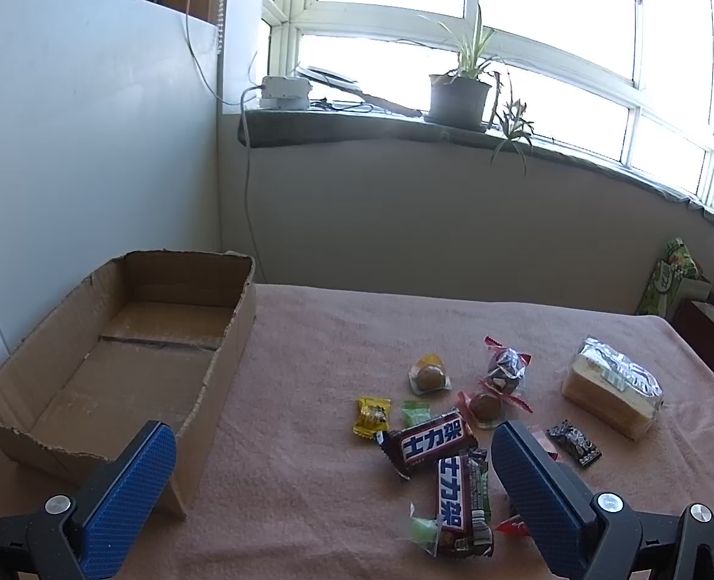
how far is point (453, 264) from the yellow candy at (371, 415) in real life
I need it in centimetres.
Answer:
62.5
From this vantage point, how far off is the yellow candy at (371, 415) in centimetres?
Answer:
27.0
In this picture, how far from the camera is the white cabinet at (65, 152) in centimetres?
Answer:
28.3
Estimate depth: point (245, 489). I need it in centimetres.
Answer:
21.0
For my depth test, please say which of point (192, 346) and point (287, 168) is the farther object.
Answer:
point (287, 168)
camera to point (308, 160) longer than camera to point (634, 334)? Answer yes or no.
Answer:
yes
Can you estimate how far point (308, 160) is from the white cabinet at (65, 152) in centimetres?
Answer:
51.5
